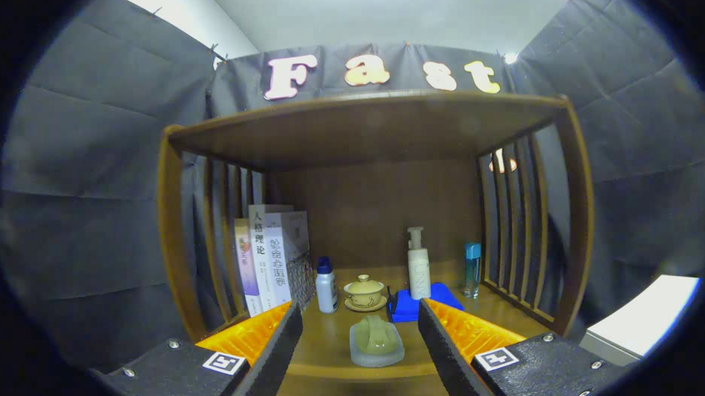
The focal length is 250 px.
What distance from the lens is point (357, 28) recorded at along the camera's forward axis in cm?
185.7

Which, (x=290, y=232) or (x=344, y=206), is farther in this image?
(x=344, y=206)

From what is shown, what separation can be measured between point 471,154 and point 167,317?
1.211 meters

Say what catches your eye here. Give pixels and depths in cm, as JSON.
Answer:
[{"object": "blue bottle", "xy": [472, 269], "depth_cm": 46.8}, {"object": "pump bottle", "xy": [418, 265], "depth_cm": 48.6}, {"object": "white blue-capped bottle", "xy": [326, 286], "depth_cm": 45.9}]

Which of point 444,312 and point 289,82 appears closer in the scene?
point 444,312

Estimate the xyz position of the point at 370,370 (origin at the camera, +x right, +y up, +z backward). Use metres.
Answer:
(0.023, -0.271, -0.254)

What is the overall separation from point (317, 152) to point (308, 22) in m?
2.471

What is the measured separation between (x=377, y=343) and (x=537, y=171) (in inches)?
15.11

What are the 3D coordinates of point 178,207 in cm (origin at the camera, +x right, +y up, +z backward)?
(-24.8, -1.5, -28.6)

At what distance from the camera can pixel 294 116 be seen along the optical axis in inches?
10.79

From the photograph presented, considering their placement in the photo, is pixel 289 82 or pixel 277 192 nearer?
pixel 277 192

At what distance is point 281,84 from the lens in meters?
1.020

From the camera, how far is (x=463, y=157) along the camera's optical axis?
547 millimetres

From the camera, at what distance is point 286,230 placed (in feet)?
1.456

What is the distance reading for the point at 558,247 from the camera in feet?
2.530

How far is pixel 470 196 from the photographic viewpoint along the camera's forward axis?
56.9 cm

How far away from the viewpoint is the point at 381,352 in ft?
0.882

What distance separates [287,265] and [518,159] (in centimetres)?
47.9
